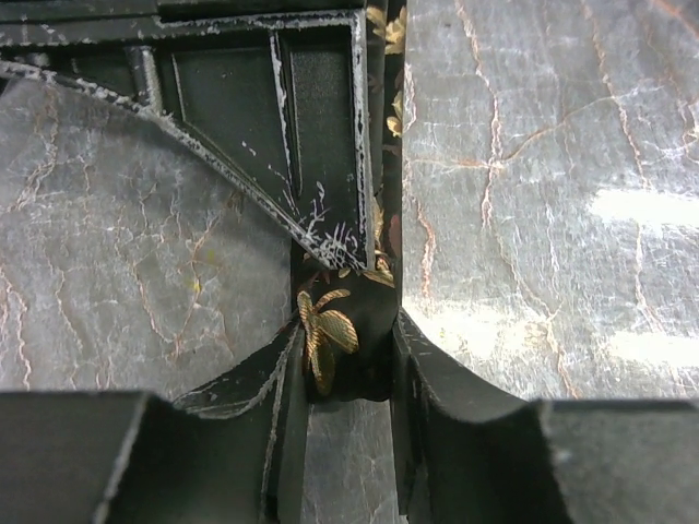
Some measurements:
### In this photo, does the spot at <363, 274> lie less than 7 centimetres from the point the shot was taken from?
(1) Yes (2) No
2

### hey which is further back, the spot at <279, 134> or the spot at <417, 250>
(1) the spot at <417, 250> (2) the spot at <279, 134>
1

### What's the distance to the spot at <225, 257> from the camera position?
(1) 8.3 centimetres (2) 15.9 centimetres
2

### Camera-to-spot at <59, 171> range?
(1) 16.1 centimetres (2) 24.5 centimetres (3) 37.3 centimetres (4) 10.5 centimetres
1

### Between the spot at <197, 74> and the spot at <184, 346>, which is further from where the shot was taken?
(1) the spot at <197, 74> (2) the spot at <184, 346>
2

### Please determine how far apart the spot at <279, 134> and the spot at <225, 257> are.
(1) 3.0 centimetres (2) 5.3 centimetres
2

### The spot at <59, 171> from the spot at <184, 346>, distance?
(1) 4.1 centimetres (2) 8.4 centimetres
2

